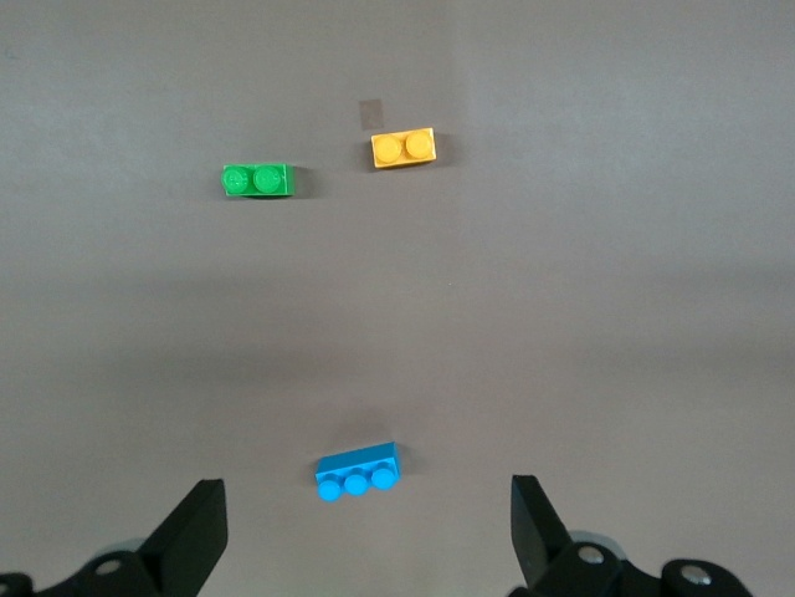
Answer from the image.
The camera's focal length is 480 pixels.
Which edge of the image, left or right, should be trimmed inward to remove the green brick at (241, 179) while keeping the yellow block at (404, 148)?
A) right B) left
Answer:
B
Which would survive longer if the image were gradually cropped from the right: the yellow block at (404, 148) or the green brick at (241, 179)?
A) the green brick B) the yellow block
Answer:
A
